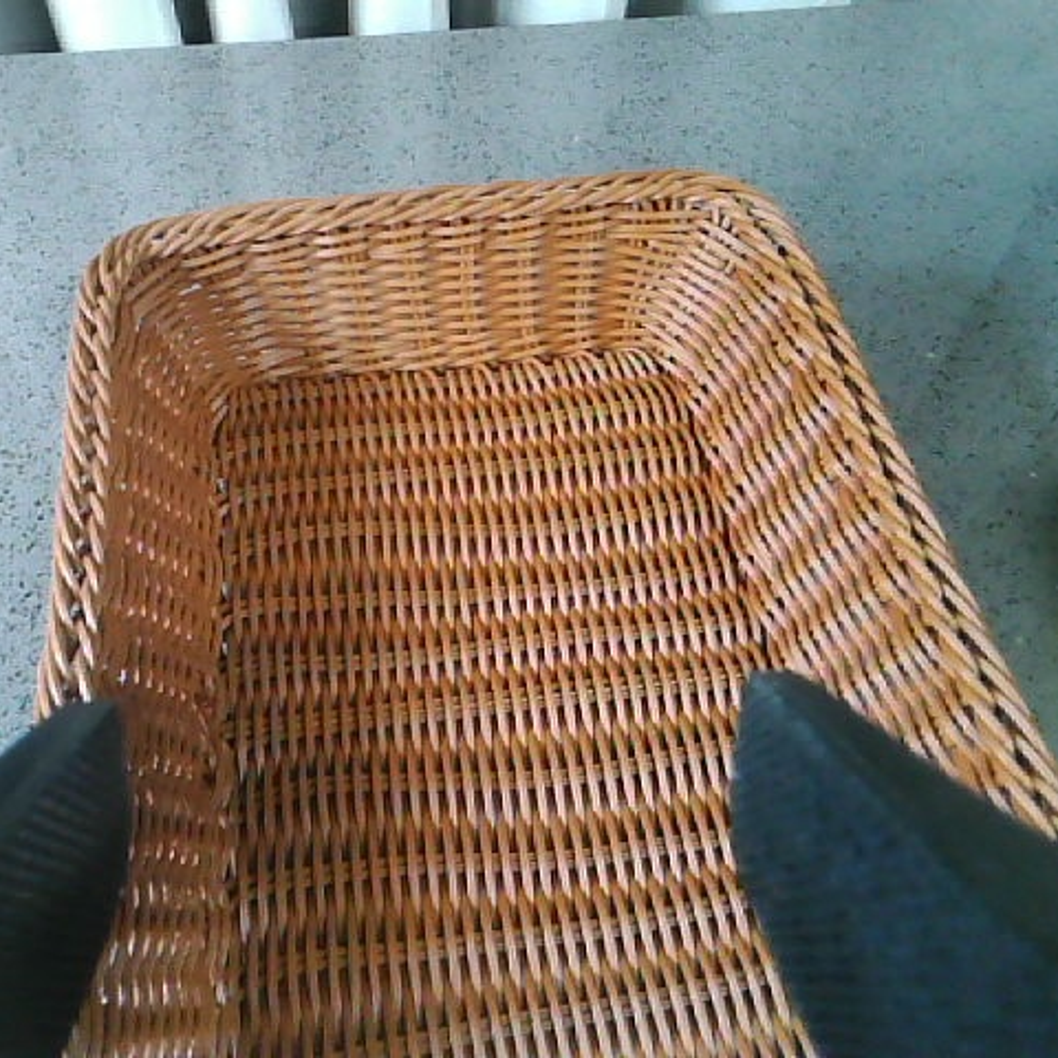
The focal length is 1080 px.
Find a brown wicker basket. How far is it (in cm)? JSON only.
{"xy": [459, 483], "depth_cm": 37.8}
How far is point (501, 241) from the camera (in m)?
0.388
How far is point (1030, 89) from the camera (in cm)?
54.1
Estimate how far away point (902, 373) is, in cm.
42.8
